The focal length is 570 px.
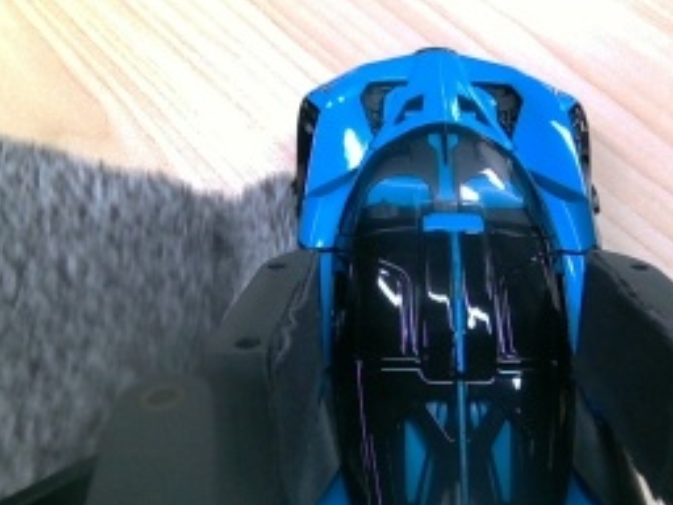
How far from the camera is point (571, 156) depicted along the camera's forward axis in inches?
4.35

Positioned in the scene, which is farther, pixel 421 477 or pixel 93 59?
pixel 93 59

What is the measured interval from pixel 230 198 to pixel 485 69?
70 millimetres

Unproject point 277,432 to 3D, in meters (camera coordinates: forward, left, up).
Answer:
(0.070, 0.007, -0.022)

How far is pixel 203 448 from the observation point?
0.058 meters

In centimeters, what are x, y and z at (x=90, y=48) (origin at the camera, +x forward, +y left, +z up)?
(17.7, 7.2, 6.0)

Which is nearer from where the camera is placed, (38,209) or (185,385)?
(185,385)

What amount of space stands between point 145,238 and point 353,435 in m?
0.080

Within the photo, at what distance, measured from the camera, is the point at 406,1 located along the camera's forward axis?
178mm

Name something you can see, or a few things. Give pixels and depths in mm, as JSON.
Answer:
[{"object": "toy car", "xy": [450, 311], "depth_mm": 83}, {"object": "cloth", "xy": [14, 327], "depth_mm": 139}]

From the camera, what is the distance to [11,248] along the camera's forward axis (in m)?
0.146

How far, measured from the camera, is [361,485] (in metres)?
0.080

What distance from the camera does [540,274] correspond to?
0.287 ft

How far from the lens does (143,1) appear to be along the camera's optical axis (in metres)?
0.185

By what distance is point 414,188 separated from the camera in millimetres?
115

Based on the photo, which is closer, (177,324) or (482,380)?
(482,380)

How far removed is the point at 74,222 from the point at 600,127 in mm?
141

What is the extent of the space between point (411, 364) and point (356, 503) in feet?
0.068
